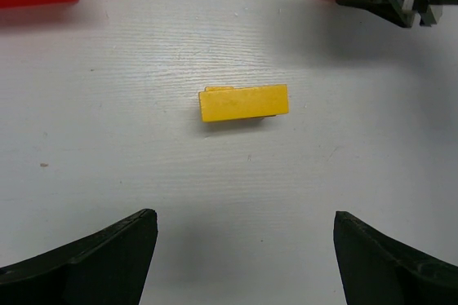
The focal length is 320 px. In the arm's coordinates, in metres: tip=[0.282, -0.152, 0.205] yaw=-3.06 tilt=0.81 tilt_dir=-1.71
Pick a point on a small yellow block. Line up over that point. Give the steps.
Small yellow block: pixel (222, 103)
Where the gripper would land: (209, 179)
Offset right in the image ≈ 0.006 m
Offset up in the image ≈ 0.069 m
Image right, in the arm's axes = (cos(yaw), sin(yaw)) = (cos(-3.06), sin(-3.06)) = (-0.997, -0.082)
Image up, in the arm's axes = (-sin(yaw), cos(yaw)) = (0.082, -0.997)
Move = offset right × image right + offset up × image up = 0.006 × (-0.997, -0.082) + 0.069 × (0.082, -0.997) = (0.000, -0.069) m
Target = tip + move = (0.282, -0.152) + (0.000, -0.069) = (0.282, -0.221) m
Distance to move = √(0.000² + (-0.069)²) = 0.069 m
Lined up before the move (within 0.02 m)? 0.069 ≥ 0.02, so no
